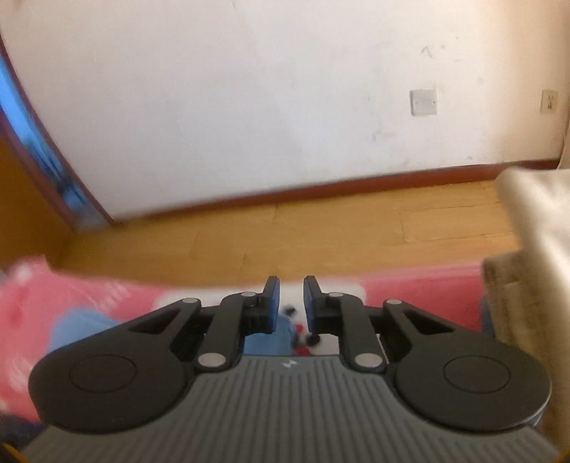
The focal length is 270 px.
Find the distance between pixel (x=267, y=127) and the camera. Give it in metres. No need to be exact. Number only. 0.84
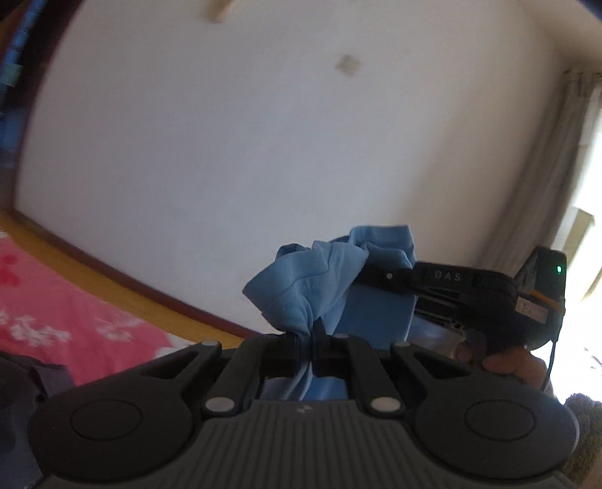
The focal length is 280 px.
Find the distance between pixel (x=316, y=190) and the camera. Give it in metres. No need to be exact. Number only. 1.21
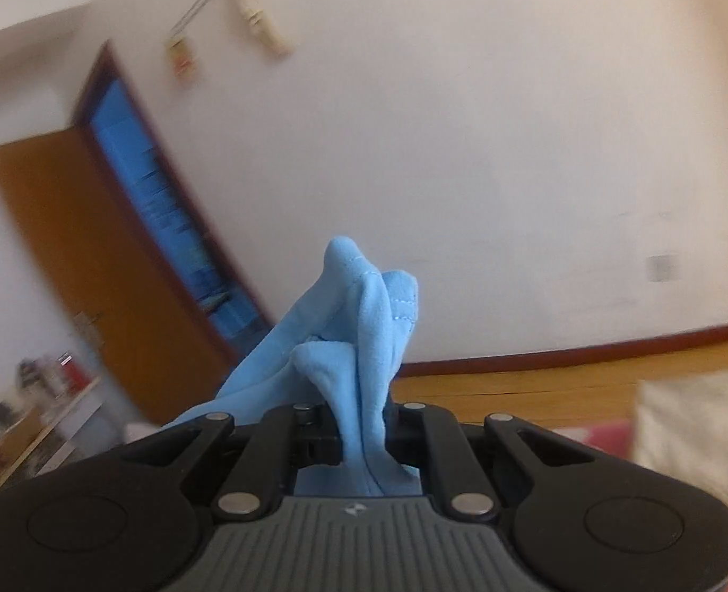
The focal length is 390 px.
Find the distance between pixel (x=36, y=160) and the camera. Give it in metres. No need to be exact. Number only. 1.56
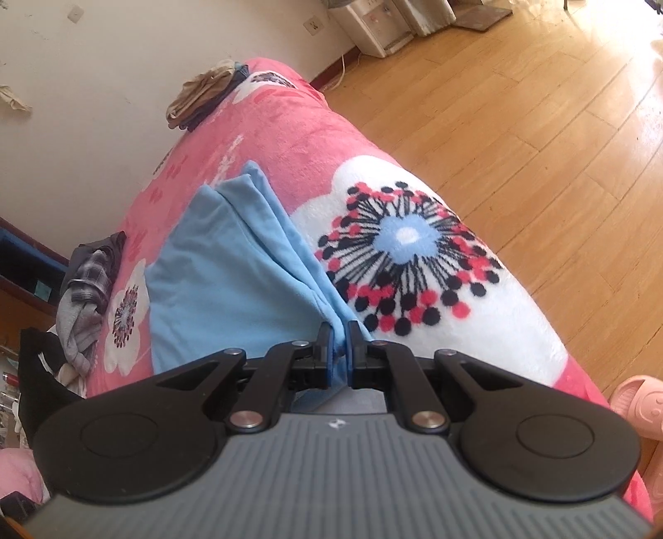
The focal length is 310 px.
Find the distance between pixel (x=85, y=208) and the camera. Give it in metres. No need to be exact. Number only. 1.48
